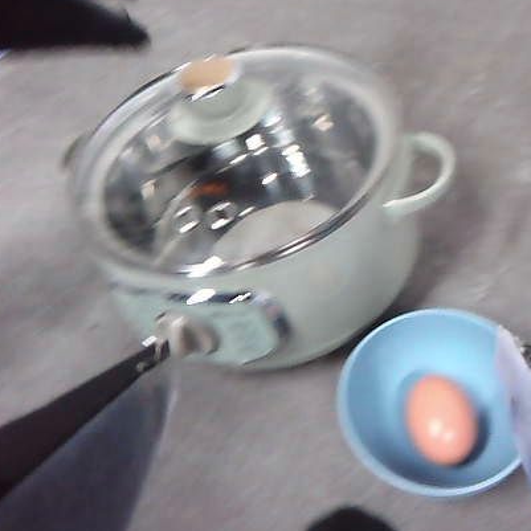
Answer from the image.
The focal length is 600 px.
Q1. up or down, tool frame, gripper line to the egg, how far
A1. down: 16.2 cm

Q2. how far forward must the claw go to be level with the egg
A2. 18.9 cm

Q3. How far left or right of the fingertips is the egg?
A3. right: 6.4 cm

